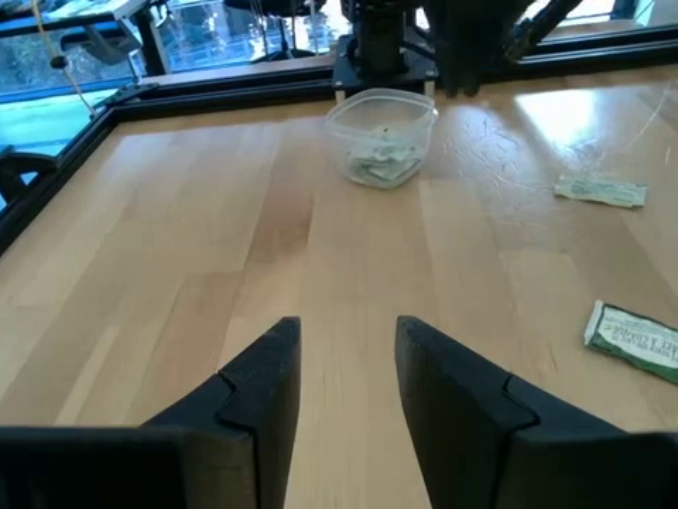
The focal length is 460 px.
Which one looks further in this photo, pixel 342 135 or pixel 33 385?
pixel 342 135

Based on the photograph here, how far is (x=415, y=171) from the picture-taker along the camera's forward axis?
43.5cm

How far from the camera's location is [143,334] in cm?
31.5

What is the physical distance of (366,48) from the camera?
55.8cm

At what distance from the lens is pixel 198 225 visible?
1.357 ft

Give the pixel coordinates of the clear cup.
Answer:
[380,136]

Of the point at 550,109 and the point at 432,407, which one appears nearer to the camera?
the point at 432,407

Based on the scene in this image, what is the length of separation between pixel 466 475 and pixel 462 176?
0.382m

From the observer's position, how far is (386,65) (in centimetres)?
56.5

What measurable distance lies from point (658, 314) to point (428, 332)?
261 millimetres

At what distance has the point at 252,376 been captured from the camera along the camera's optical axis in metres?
0.072

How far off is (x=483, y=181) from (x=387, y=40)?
23.8 cm

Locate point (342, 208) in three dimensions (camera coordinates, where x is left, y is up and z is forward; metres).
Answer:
(-0.002, 0.041, 0.409)

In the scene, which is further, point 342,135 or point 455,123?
point 455,123

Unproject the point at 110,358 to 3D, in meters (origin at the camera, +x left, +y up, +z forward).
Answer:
(0.157, -0.072, 0.302)

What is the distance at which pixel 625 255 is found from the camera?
33.1 cm

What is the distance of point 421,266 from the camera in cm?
34.2

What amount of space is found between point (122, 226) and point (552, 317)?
0.373 m
